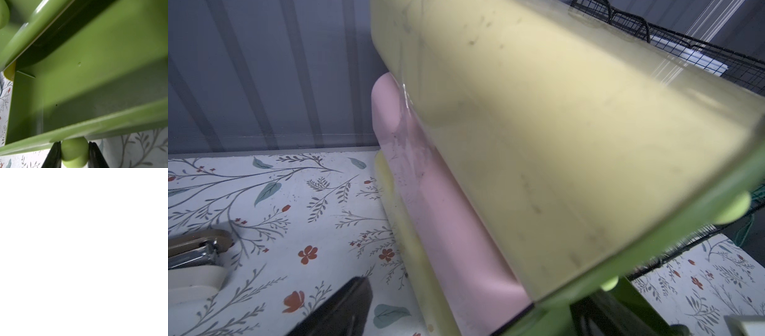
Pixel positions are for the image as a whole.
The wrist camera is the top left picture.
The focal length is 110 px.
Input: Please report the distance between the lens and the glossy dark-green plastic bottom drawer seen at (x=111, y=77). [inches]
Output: 4.2 inches.
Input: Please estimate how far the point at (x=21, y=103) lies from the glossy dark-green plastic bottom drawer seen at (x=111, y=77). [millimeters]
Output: About 127 millimeters.
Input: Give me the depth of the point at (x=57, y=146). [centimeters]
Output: Estimated at 8.2 centimeters.
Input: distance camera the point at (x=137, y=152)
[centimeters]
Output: Looks like 9.7 centimeters.
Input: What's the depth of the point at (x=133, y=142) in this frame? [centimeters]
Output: I'd say 10.1 centimeters.
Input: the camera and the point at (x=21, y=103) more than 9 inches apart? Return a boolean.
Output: false
